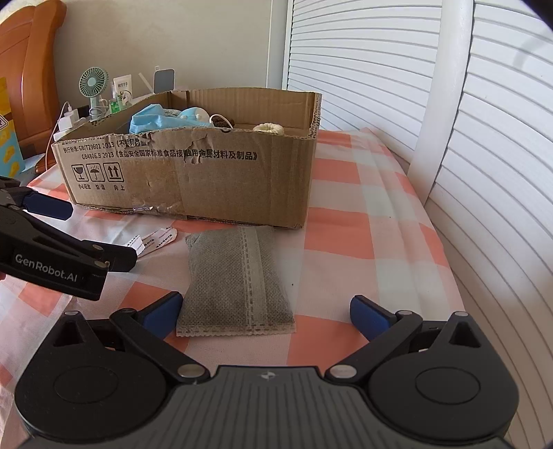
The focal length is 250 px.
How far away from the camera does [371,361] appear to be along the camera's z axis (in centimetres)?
6.0

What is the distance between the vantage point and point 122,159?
0.181 metres

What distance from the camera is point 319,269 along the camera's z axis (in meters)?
0.175

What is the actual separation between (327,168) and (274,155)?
14.9 centimetres

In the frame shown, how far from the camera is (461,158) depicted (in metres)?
0.228

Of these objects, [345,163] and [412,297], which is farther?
[345,163]

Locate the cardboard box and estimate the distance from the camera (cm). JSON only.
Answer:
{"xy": [221, 183], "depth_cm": 18.3}

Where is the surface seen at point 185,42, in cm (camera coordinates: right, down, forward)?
(-30.3, -71.4, 71.0)

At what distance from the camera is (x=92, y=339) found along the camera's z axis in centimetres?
6.2

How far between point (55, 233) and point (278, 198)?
0.148 m

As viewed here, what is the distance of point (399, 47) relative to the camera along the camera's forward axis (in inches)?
11.93

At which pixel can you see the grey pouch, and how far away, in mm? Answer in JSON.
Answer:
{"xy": [234, 279], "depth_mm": 159}

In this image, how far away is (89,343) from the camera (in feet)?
0.193

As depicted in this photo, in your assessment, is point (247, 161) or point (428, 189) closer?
point (247, 161)

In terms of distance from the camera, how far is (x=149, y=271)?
0.171 meters

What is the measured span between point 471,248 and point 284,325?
24.8cm

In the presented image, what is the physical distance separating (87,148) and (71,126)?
0.692 m

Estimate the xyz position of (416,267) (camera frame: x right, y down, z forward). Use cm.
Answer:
(11.5, 2.4, 17.6)

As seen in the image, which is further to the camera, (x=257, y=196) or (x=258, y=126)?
(x=258, y=126)
